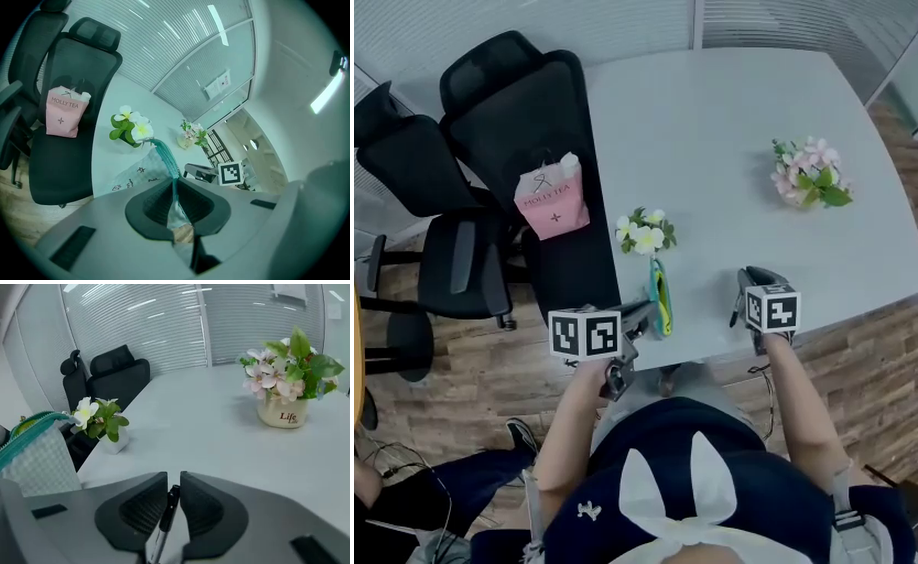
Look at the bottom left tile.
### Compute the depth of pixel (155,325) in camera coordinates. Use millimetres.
About 627 mm

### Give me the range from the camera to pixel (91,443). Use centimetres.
About 77.9 cm

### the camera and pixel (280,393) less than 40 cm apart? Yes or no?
Yes

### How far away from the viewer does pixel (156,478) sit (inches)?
About 3.8 in

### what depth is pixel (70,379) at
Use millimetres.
About 749 mm

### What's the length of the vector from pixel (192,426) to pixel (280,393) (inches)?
About 8.2 in

